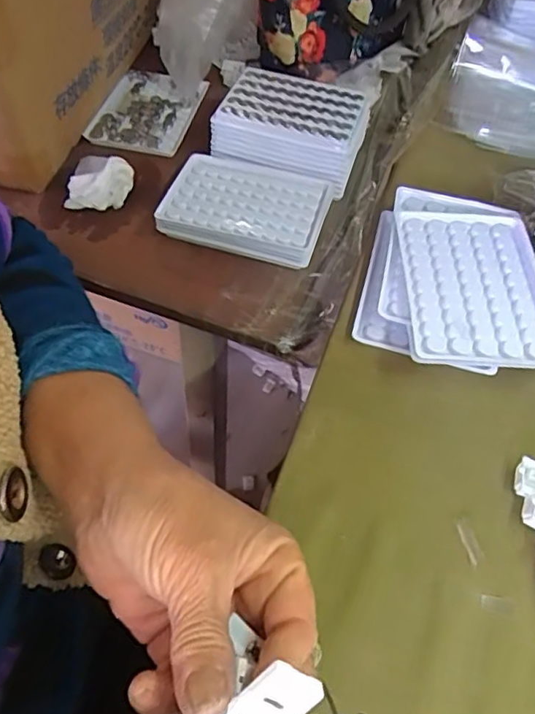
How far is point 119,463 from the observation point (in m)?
0.262

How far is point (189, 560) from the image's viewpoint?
0.227 metres

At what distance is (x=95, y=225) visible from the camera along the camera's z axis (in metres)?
0.491

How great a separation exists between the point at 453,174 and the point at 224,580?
0.408m

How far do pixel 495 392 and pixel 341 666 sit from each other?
183mm

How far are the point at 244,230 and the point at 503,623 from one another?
0.314 m

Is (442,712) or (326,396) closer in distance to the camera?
(442,712)

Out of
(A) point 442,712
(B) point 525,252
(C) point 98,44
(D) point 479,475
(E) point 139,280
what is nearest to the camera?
(A) point 442,712

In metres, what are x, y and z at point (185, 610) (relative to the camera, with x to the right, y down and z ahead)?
(-0.030, 0.092, 0.221)

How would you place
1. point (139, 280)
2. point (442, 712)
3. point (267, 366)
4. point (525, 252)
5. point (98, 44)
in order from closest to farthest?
point (442, 712) < point (525, 252) < point (139, 280) < point (98, 44) < point (267, 366)

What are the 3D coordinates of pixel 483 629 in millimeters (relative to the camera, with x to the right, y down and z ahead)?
(105, 132, 293)

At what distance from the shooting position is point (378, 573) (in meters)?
0.305

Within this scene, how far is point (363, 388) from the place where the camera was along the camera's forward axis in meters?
0.368

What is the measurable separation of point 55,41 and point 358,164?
28.1cm

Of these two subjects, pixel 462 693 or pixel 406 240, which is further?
pixel 406 240

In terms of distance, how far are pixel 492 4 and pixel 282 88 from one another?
313 mm

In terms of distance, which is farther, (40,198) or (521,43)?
(521,43)

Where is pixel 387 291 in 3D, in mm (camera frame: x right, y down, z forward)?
(81, -44, 388)

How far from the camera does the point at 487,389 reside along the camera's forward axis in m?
0.368

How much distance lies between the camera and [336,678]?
28.0cm

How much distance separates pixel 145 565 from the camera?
0.232 m

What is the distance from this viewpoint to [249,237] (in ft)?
1.491

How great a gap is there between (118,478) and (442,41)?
0.603 meters
